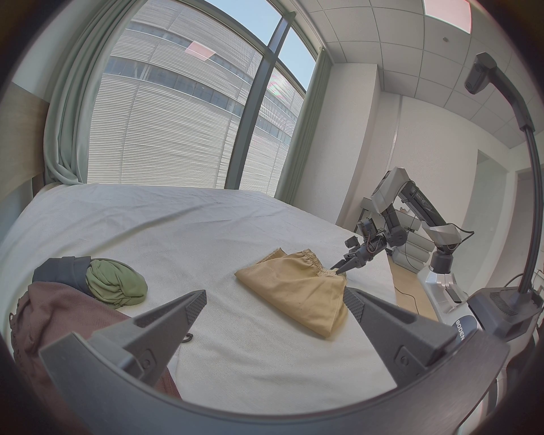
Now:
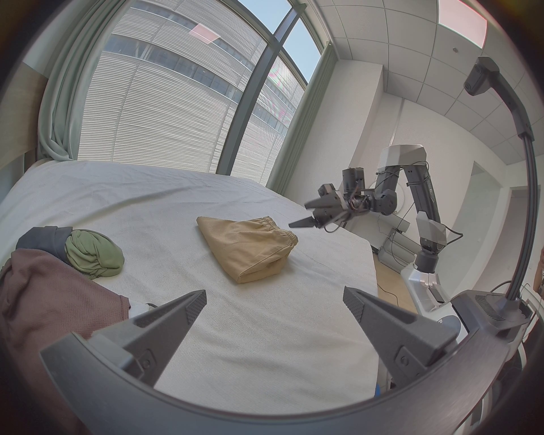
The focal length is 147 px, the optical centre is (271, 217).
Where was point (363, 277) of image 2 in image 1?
[380, 283]
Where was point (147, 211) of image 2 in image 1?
[163, 234]
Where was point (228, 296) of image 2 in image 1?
[253, 316]
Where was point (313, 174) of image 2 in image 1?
[320, 180]
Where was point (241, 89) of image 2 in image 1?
[241, 102]
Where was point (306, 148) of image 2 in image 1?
[311, 155]
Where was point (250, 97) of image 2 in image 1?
[252, 109]
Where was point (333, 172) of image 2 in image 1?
[339, 175]
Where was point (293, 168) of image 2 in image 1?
[299, 175]
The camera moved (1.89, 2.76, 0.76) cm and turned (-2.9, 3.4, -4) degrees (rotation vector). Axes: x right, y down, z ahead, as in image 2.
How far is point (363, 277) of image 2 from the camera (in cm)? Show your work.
In image 1: (380, 283)
Lens distortion: too large to triangulate
Estimated depth ≈ 51.0 cm
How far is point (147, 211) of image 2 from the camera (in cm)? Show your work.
In image 1: (163, 234)
Lens distortion: too large to triangulate
Estimated depth ≈ 36.7 cm
